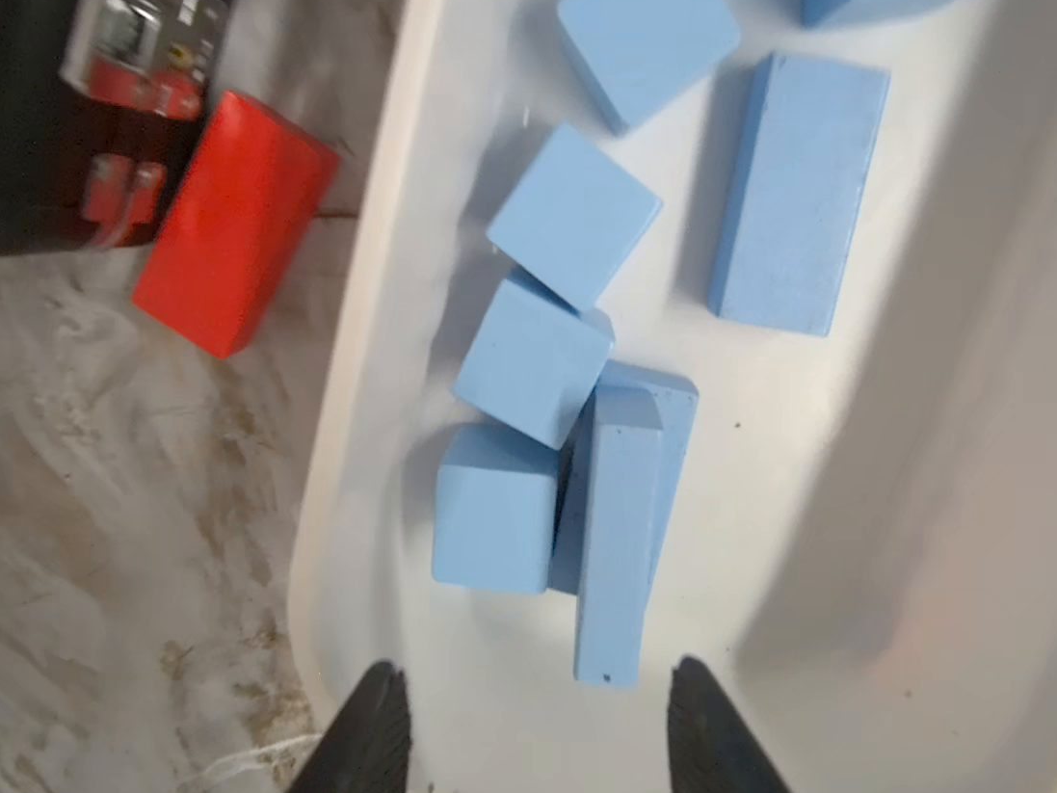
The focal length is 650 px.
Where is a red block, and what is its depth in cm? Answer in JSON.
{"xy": [234, 225], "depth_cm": 16.8}
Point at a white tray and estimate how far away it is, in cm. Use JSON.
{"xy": [347, 327], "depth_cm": 11.9}
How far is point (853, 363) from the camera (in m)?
0.178
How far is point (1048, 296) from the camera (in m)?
0.161
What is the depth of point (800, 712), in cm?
18.7
